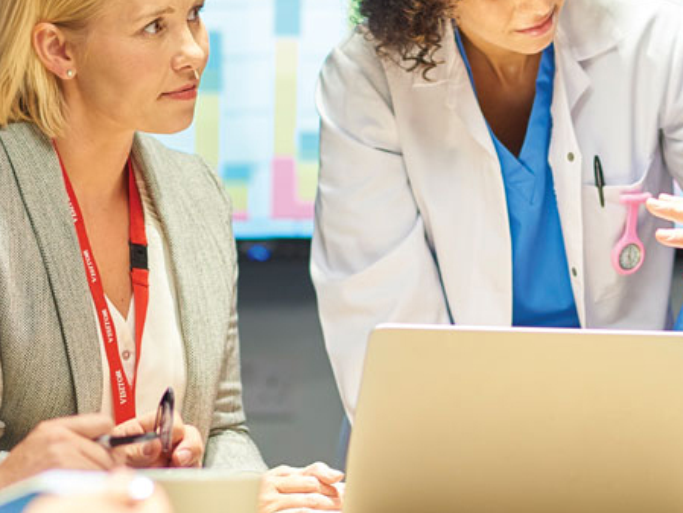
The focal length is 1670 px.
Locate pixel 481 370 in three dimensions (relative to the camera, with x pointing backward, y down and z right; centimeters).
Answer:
(-152, 10, 13)

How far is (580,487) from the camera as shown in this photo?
1600mm

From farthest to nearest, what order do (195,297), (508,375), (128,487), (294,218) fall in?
(294,218) → (195,297) → (508,375) → (128,487)

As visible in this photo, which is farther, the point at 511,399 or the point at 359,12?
the point at 359,12

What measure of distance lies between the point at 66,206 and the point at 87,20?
30 cm

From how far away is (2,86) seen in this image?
243 cm

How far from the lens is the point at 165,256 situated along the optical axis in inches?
96.6

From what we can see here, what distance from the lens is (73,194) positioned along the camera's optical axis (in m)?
2.39

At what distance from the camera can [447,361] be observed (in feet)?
4.95

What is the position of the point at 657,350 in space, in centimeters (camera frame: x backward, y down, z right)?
(-156, 9, 29)

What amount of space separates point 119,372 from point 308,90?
1.70 metres

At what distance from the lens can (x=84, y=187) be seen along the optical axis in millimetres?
2423

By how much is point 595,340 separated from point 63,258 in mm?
957

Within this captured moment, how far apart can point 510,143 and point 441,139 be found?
0.46ft

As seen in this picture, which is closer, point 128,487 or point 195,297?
point 128,487

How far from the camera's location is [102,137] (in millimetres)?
2444

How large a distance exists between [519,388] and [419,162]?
4.43 feet

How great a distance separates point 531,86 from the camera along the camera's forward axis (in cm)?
295

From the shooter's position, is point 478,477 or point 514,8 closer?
point 478,477

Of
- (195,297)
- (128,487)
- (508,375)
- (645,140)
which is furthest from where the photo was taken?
(645,140)

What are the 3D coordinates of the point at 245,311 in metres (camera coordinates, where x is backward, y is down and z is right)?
(-3.92, 0.13, -0.22)

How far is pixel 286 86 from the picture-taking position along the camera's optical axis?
391 centimetres

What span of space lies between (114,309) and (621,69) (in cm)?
104
